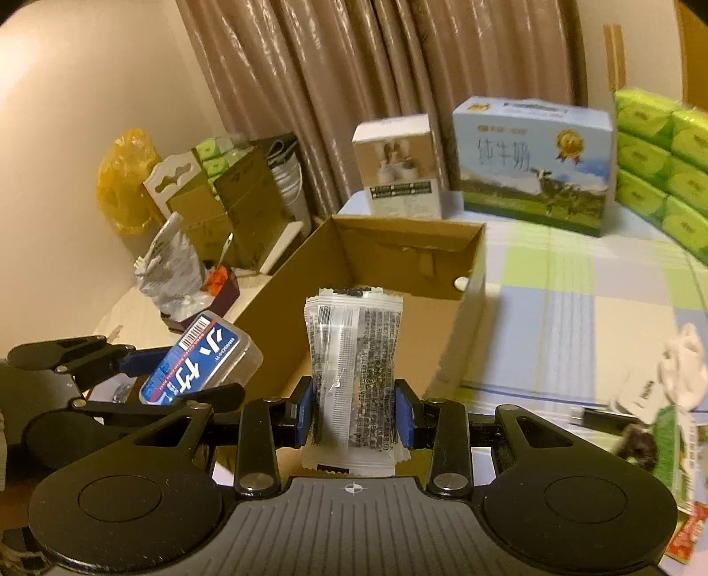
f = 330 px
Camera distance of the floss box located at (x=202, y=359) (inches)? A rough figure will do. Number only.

8

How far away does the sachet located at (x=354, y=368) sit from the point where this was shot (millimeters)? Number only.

129

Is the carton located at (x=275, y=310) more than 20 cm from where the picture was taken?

Yes

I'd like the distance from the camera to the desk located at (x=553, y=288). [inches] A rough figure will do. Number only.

16

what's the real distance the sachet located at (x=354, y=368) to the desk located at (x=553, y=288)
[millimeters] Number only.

413

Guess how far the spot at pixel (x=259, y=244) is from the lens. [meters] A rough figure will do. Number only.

1.26

